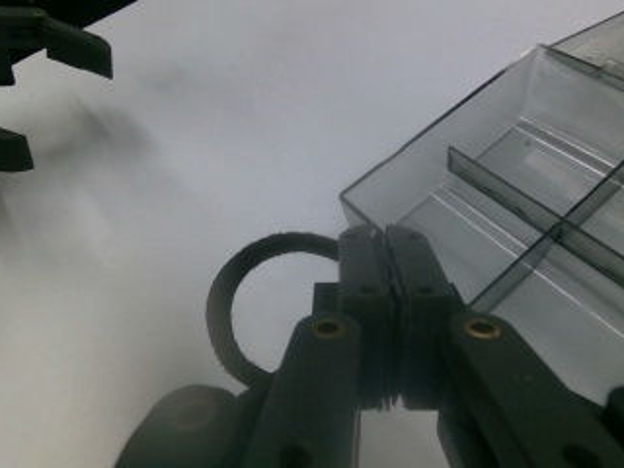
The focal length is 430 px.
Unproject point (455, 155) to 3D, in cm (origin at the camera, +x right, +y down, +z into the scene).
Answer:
(6.6, -3.6, 19.0)

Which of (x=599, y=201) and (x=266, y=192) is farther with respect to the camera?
(x=266, y=192)

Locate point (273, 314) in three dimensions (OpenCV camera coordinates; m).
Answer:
(-0.017, 0.037, 0.197)

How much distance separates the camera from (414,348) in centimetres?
7.5

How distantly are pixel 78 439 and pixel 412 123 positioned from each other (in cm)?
22.6

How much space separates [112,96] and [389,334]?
1.105 ft

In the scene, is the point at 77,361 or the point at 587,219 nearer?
the point at 587,219

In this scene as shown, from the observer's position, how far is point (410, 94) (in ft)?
0.832

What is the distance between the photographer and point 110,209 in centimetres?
26.8

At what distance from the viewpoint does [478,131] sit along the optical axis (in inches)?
7.83

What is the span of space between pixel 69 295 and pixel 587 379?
9.83 inches

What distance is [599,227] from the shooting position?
0.174 metres

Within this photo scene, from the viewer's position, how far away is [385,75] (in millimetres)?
270

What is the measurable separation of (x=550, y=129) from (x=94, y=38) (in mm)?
267

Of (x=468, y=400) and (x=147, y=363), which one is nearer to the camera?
(x=468, y=400)

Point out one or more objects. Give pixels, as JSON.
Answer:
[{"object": "black ring", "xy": [231, 301]}]

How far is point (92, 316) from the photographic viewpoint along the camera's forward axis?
22.6 centimetres

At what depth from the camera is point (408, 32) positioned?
0.950 feet
